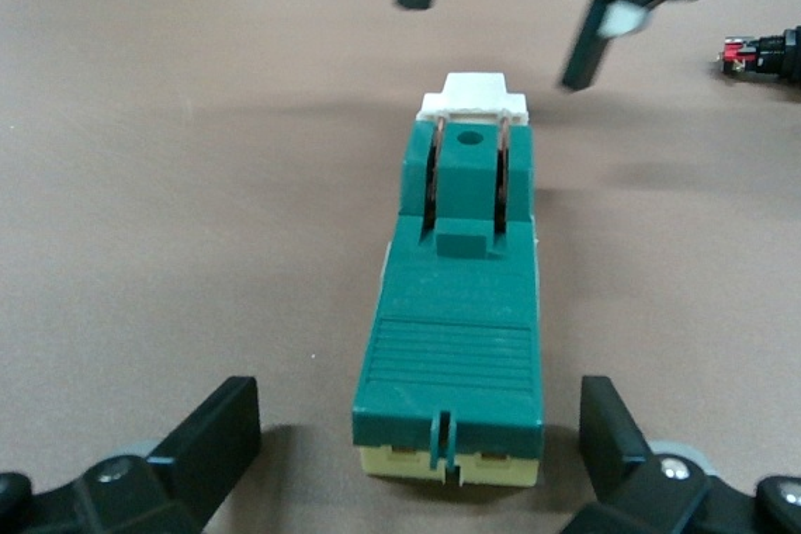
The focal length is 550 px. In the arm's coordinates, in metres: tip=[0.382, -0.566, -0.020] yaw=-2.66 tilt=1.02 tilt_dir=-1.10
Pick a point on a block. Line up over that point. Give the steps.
Block: pixel (457, 308)
Where the gripper would land: (419, 408)
Error right in the picture ~ 0.011 m
Error up in the picture ~ 0.002 m
Picture right, in the arm's axes = (cos(yaw), sin(yaw)) = (cos(-2.66), sin(-2.66)) = (-0.886, -0.463)
Picture up, in the arm's axes = (-sin(yaw), cos(yaw)) = (0.463, -0.886)
Move = error right * picture right + error up * picture up = 0.011 * (-0.886, -0.463) + 0.002 * (0.463, -0.886) = (-0.009, -0.007) m
Goal = tip + move = (0.382, -0.566) + (-0.009, -0.007) = (0.373, -0.573) m
Distance to move = sqrt((-0.009)**2 + (-0.007)**2) = 0.011 m
Lined up already (within 0.02 m)? 0.011 < 0.02, so yes
